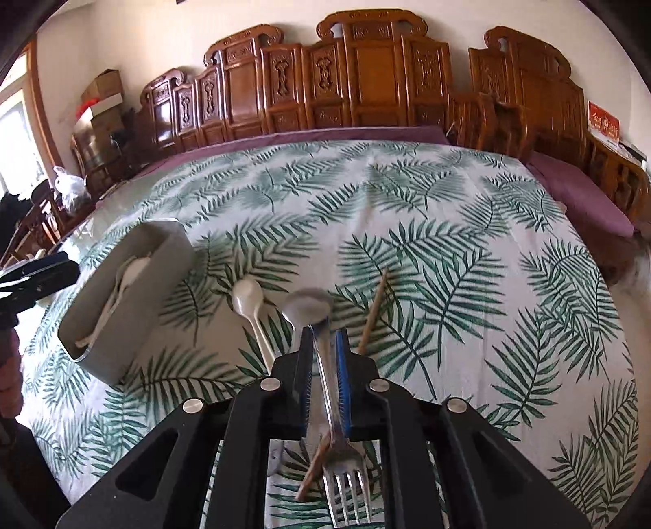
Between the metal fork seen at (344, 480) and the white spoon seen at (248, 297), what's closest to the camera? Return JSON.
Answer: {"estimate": "metal fork"}
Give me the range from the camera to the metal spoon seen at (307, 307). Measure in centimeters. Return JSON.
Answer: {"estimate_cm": 20.9}
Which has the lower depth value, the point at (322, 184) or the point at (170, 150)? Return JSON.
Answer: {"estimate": "point at (322, 184)"}
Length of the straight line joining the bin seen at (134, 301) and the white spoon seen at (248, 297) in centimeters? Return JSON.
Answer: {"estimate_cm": 12.3}
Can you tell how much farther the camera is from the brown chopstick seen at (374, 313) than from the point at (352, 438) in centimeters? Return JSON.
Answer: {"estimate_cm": 13.3}
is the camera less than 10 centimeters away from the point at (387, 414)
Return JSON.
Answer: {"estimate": true}
